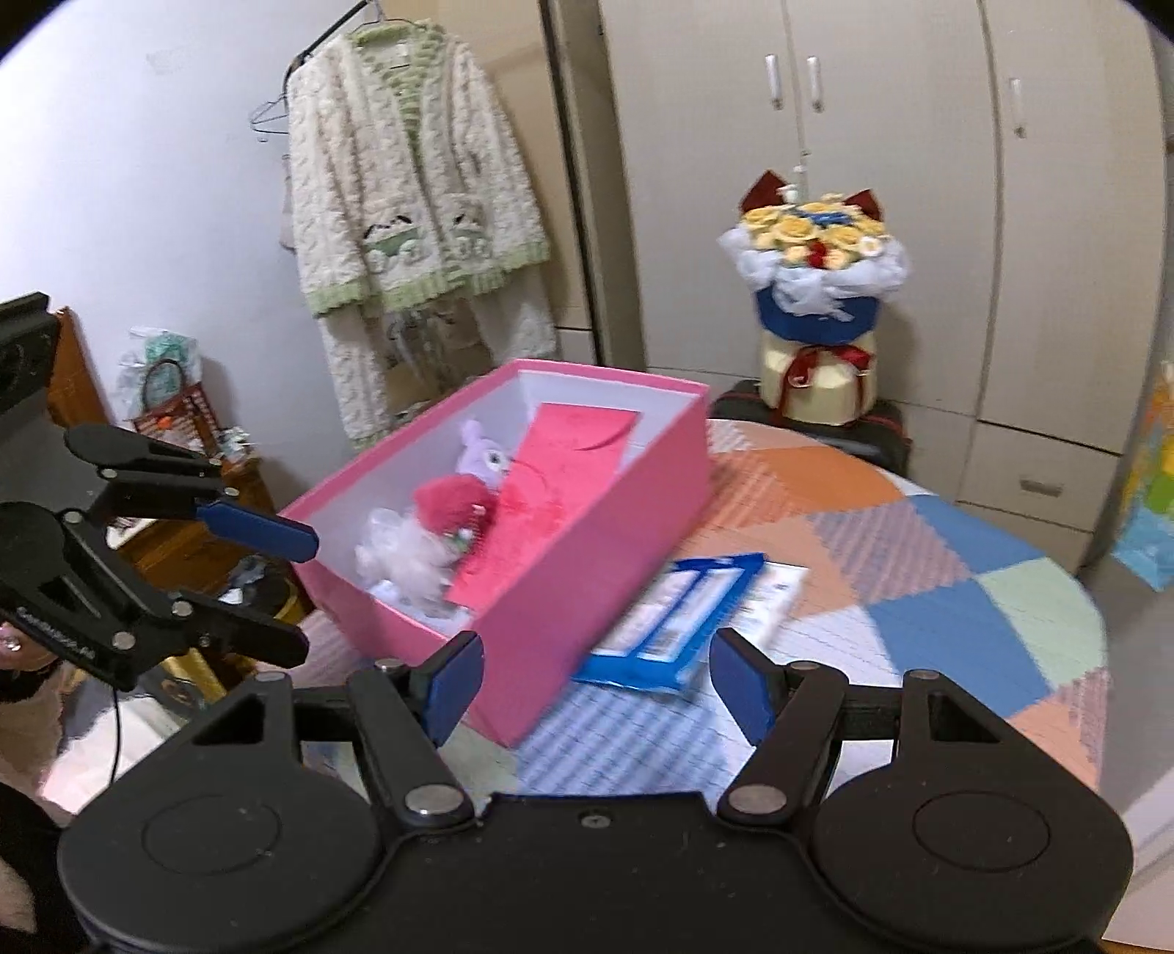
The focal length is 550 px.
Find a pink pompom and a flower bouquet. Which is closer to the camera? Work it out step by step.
Pink pompom: pixel (450, 501), depth: about 37.7 cm
Flower bouquet: pixel (815, 294), depth: about 64.4 cm
Depths: 37.7 < 64.4
Closer to the camera: pink pompom
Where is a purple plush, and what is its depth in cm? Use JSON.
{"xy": [481, 457], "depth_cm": 46.2}
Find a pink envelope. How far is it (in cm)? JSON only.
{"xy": [558, 485], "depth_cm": 39.8}
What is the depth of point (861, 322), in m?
0.688
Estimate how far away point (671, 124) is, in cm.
82.3
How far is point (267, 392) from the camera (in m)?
1.408
